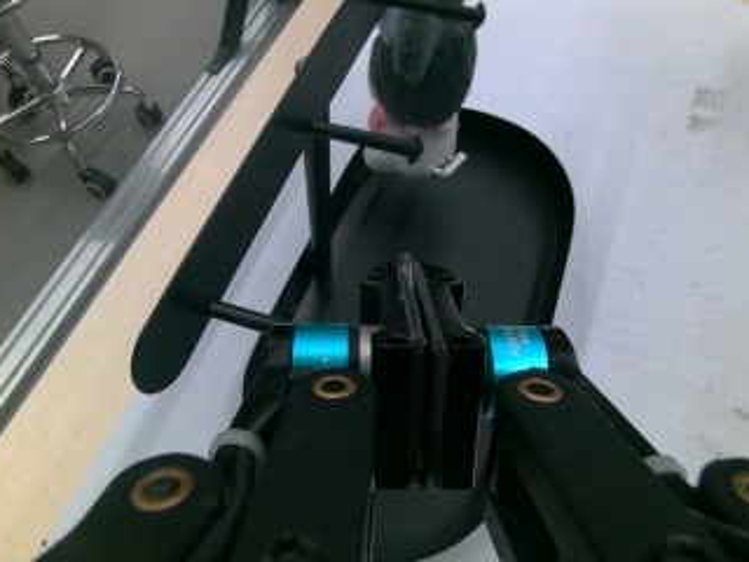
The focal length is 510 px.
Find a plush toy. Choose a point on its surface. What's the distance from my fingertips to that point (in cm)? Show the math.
Where the fingertips would meet: pixel (405, 309), depth ≈ 11.2 cm
Plush toy: pixel (422, 62), depth ≈ 24.6 cm
Ahead = object depth - fingertip depth = 24.6 - 11.2 = 13.4 cm
Right of the fingertips ≈ 2.2 cm
Down from the fingertips ≈ -11.2 cm
Straight-line distance = √(ahead² + right² + down²) = √(13.4² + 2.2² + (-11.2)²) = 17.6 cm
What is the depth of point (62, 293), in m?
1.046
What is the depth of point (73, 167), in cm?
109.1
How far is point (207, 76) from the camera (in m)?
1.298
